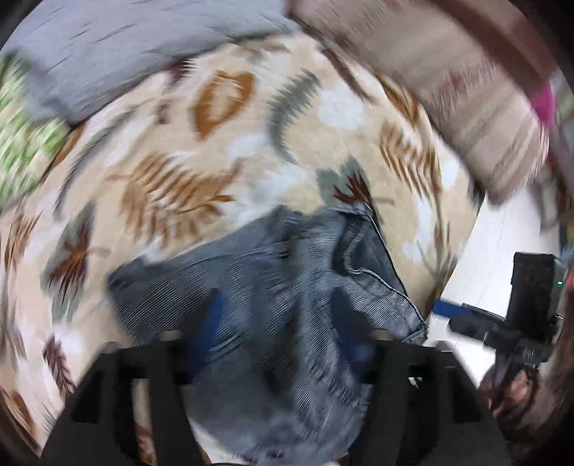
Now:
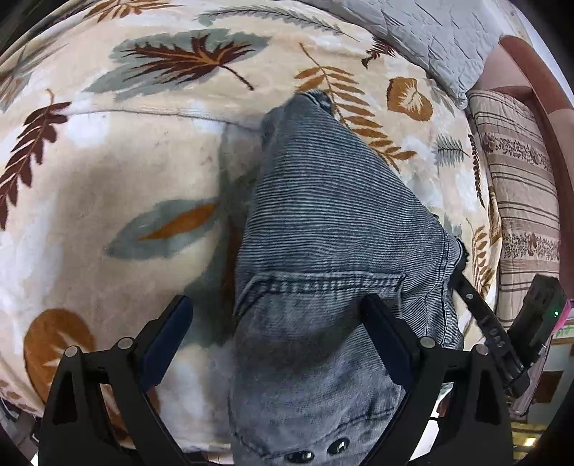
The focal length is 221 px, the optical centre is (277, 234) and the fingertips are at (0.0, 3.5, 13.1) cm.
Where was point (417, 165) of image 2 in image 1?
[248, 169]
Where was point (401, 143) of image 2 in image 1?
[224, 163]
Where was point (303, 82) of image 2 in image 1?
[126, 213]
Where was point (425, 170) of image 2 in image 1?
[257, 167]
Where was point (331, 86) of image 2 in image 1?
[145, 188]
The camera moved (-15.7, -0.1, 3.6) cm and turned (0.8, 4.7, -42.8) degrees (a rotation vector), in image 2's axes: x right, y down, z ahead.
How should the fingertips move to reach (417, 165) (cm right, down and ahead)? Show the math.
Match in image 1: (248, 169)
Lens distortion: too large to triangulate
Estimated depth ≈ 21.1 cm
Right of the camera ≈ 16.4 cm
Down from the camera ≈ -8.1 cm
Offset = (right, down, depth) - fingertips = (16.4, -8.1, 21.1) - (0.0, 3.5, 13.1) = (16.4, -11.6, 8.0) cm
Between the fingers? no
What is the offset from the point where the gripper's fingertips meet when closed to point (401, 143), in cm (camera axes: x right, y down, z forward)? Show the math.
Match in image 1: (224, 163)
Lens distortion: too large to triangulate
Estimated depth ≈ 21.7 cm
Right of the camera ≈ 14.8 cm
Down from the camera ≈ -10.8 cm
Offset = (right, down, depth) - fingertips = (14.8, -10.8, 21.7) - (0.0, 3.5, 13.1) = (14.8, -14.3, 8.6) cm
Between the fingers? no
